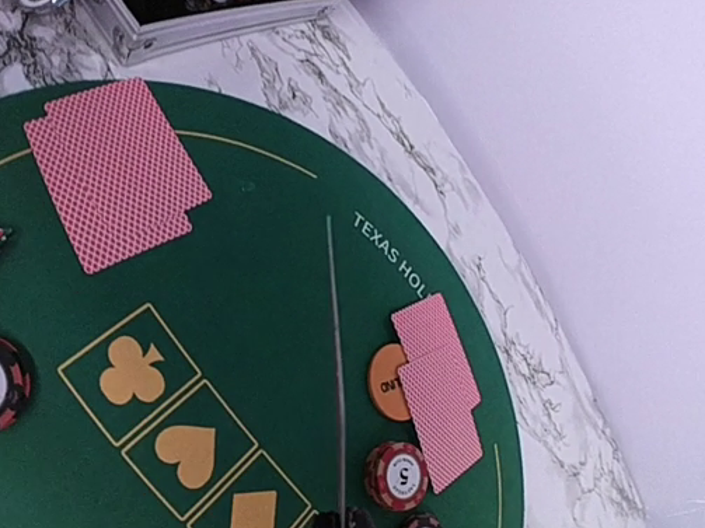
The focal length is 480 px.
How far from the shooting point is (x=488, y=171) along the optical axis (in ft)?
1.51

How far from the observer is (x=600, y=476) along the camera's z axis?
1.471ft

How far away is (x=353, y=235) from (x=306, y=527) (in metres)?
0.18

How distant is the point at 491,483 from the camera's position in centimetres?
32.5

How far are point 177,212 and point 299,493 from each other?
160 mm

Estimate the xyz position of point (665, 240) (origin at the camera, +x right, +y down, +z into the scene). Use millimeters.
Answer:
(283, -25, 375)

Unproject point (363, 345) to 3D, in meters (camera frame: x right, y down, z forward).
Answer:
(0.007, 0.049, 0.291)

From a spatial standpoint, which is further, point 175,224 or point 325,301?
point 325,301

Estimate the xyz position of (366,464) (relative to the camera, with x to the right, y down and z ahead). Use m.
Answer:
(0.009, 0.114, 0.260)

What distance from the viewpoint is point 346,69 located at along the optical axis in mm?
383

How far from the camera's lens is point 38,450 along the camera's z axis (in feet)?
0.52

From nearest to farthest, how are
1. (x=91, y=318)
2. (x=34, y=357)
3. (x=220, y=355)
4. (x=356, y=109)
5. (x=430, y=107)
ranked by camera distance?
(x=34, y=357), (x=91, y=318), (x=220, y=355), (x=356, y=109), (x=430, y=107)

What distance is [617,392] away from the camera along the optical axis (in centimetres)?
47.4

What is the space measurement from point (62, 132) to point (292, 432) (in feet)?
0.65

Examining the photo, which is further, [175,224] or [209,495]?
[175,224]

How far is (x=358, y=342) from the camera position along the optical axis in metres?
0.29

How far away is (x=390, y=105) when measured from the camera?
403mm

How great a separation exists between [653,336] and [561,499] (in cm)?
18.6

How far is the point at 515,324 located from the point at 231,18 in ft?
1.11

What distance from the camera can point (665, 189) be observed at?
1.168 feet

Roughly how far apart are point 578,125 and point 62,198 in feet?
1.28

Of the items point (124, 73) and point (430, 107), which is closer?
point (124, 73)

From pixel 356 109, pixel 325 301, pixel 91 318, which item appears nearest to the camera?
pixel 91 318
